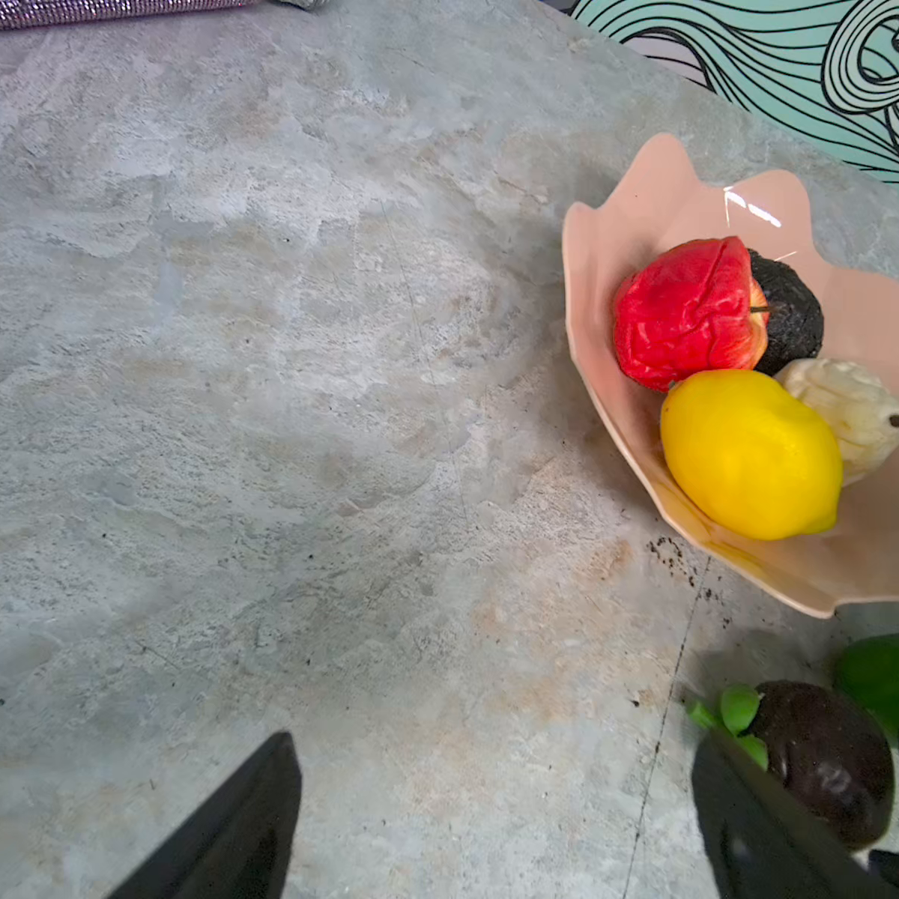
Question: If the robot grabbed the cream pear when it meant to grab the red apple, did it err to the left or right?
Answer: right

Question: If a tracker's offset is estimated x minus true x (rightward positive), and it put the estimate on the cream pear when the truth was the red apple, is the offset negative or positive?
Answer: positive

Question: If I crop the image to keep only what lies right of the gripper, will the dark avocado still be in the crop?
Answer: yes

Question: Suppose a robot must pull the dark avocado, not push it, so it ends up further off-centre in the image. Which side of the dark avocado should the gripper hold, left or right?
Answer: right

